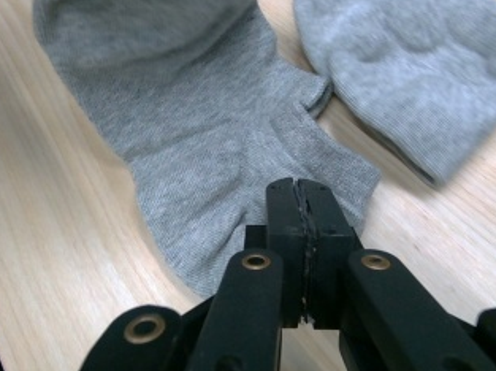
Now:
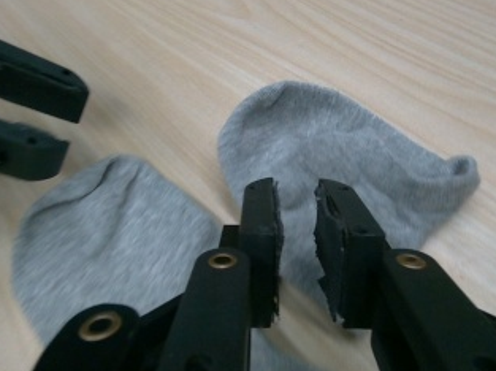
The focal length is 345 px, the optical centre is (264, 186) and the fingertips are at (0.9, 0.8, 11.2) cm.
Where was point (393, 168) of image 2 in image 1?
[490, 21]
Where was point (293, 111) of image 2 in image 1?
out of view
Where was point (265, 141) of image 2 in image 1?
[341, 4]
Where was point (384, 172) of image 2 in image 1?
[477, 26]
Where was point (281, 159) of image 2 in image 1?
[361, 12]
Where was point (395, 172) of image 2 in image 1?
[491, 24]
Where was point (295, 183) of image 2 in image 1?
[376, 33]
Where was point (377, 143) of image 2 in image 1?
out of view
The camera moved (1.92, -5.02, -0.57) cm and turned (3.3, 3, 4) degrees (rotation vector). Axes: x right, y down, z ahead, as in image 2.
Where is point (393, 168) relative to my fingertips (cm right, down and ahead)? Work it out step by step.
Same point in image 1: (490, 21)
Lens distortion: small
Corrected for the turn = (490, 21) rotated by (-3.3, -3, -4) degrees = (449, 36)
Disparity in y = 36 - 168 = -132 px
Pixels from centre = 36 - 186 = -150 px
Depth = (focal length * move down - pixels from centre * move ahead) / disparity = (345 * (-5.02) - (-150) * (-0.57)) / (-132) = (-1731.9 - 85.5) / (-132) = -1817.4 / (-132) = 13.8 cm
Right of the camera = (x - centre x) * depth / focal length = (393 - 264) * 13.8 / 345 = 5.2 cm
Down from the camera = (y - centre y) * depth / focal length = (168 - 186) * 13.8 / 345 = -0.7 cm
From the fingertips = (right, down, depth) - fingertips = (5.2, -0.7, 13.8) - (0.9, 0.8, 11.2) = (4.3, -1.5, 2.6) cm
Between the fingers? no
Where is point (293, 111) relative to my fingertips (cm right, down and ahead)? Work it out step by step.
Same point in image 1: out of view, so can't triangulate
Estimated depth ≈ 15.5 cm
Right of the camera = (x - centre x) * depth / focal length = (293 - 264) * 15.5 / 345 = 1.3 cm
Down from the camera = (y - centre y) * depth / focal length = (111 - 186) * 15.5 / 345 = -3.4 cm
From the fingertips = (right, down, depth) - fingertips = (1.3, -3.4, 15.5) - (0.9, 0.8, 11.2) = (0.4, -4.2, 4.3) cm
Between the fingers? no
